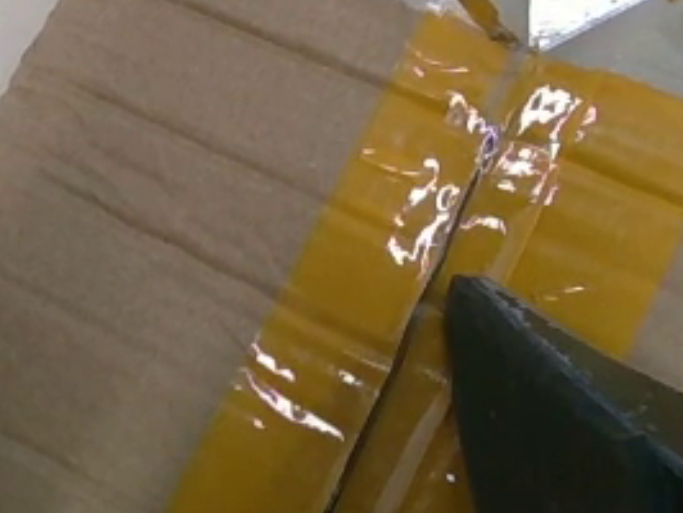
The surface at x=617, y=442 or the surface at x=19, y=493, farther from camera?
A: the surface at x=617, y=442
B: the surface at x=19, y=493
B
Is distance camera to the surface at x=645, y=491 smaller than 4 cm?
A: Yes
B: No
B
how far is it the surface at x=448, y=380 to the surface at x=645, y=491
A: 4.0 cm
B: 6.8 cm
B
